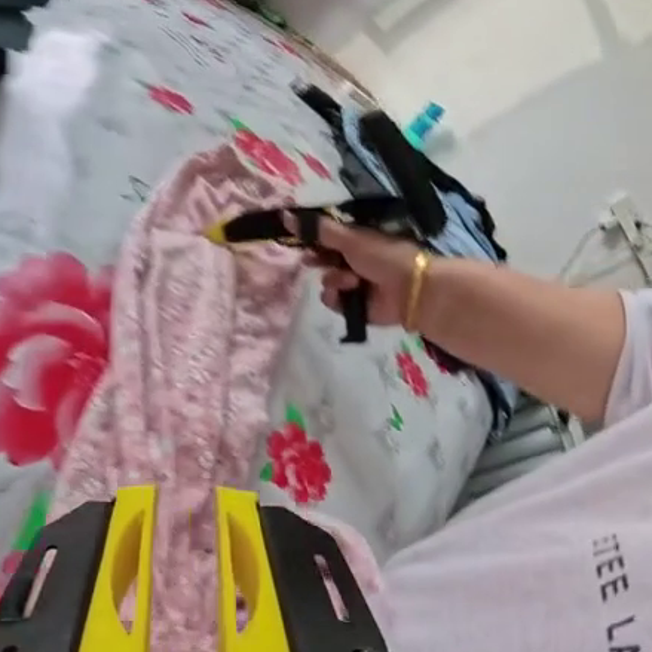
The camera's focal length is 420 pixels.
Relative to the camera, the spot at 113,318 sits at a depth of 287 mm.
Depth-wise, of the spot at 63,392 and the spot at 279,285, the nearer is the spot at 63,392.
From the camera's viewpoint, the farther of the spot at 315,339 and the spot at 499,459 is the spot at 499,459.
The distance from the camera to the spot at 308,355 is 442 mm.
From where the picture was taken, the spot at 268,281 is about 429 mm away.
